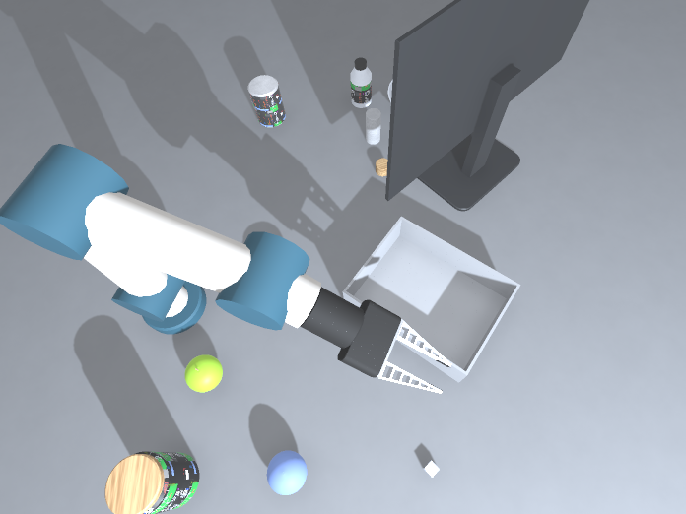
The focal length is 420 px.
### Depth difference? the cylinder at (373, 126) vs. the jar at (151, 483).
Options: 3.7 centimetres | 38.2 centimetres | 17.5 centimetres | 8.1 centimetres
38.2 centimetres

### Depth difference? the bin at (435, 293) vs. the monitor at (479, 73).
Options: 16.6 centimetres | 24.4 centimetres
16.6 centimetres

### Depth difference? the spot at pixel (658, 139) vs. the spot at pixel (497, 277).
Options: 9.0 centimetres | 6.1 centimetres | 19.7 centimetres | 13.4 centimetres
19.7 centimetres

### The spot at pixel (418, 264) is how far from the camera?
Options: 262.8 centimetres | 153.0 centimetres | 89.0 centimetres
89.0 centimetres

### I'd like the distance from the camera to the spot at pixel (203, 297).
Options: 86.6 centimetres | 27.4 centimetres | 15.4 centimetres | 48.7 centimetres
86.6 centimetres

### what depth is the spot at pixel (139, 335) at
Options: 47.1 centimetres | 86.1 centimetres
86.1 centimetres

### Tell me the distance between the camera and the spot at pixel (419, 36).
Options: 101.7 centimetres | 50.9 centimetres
50.9 centimetres

